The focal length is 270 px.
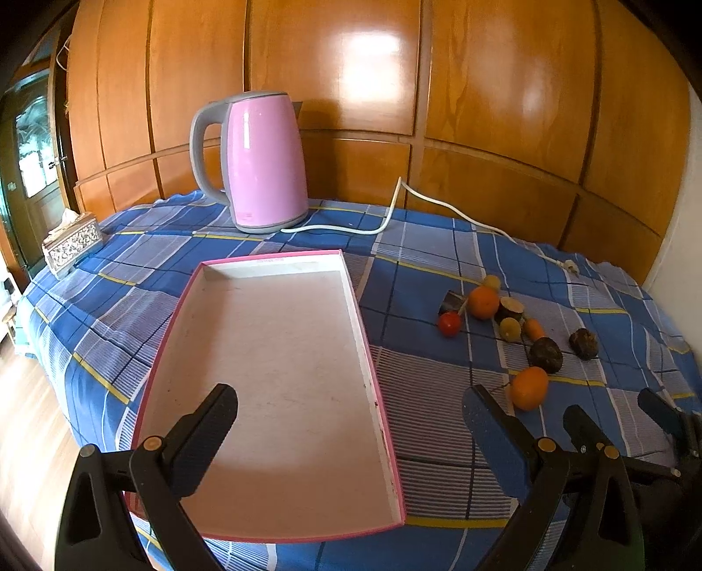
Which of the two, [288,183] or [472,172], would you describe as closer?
[288,183]

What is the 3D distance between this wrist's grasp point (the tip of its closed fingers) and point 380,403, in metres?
0.06

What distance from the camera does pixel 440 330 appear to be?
27.5 cm

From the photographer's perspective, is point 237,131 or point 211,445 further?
point 237,131

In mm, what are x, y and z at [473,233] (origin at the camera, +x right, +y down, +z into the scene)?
(234, -138, 456)

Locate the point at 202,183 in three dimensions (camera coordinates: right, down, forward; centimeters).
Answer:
(-24.2, -20.3, 36.4)

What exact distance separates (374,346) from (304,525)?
17.2 centimetres

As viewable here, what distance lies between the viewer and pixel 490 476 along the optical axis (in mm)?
155

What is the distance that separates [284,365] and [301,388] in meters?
0.03

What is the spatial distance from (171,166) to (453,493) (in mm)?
943

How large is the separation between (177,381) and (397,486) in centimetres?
20.7

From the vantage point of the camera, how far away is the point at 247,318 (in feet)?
0.90

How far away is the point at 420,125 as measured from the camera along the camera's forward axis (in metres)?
0.43

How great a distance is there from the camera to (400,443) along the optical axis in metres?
0.18

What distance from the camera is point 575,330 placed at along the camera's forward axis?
0.29 m

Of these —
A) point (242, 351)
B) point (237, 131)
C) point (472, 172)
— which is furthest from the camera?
point (472, 172)

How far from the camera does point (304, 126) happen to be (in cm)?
48.0

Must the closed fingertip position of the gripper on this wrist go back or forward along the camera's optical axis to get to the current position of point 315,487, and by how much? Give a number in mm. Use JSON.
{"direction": "forward", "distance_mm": 23}

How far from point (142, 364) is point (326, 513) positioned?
231 millimetres

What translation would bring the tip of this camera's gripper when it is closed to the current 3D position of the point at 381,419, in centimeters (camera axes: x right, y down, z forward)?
(2.2, 4.2, 4.0)

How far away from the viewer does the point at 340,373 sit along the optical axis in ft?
0.75

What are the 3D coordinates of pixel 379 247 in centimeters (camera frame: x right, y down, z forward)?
(4.7, -9.0, 40.2)

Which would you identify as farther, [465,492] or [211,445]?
[465,492]

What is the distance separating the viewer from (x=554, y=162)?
0.38 metres

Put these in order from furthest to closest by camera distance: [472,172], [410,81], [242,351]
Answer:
[472,172]
[410,81]
[242,351]

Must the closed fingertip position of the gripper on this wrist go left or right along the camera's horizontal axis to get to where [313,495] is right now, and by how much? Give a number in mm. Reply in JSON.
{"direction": "left", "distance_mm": 23}

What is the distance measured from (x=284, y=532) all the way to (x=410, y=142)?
60.8cm
